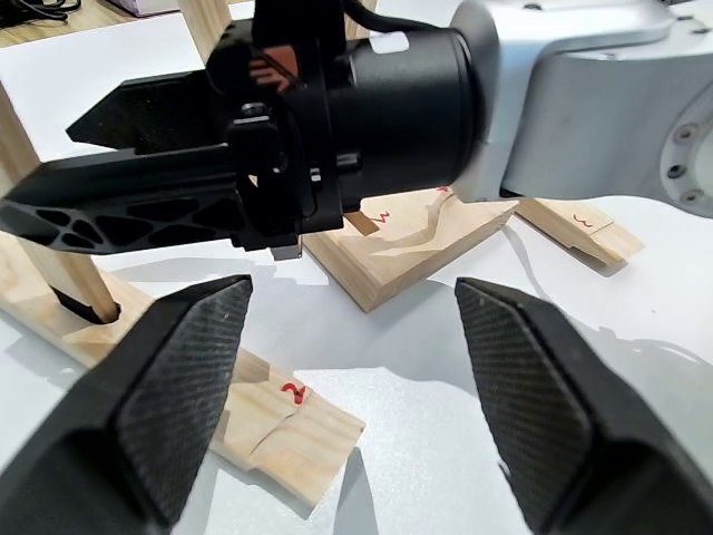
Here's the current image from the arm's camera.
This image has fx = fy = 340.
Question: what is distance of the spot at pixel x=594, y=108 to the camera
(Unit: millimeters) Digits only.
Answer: 96

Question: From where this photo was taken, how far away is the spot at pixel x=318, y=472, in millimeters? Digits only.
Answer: 142

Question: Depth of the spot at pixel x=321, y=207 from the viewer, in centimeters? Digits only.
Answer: 10.8

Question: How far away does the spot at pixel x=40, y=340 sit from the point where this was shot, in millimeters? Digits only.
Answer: 164

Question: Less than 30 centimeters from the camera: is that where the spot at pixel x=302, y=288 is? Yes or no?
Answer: Yes

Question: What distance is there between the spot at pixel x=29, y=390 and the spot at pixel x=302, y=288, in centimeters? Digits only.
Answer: 13.5

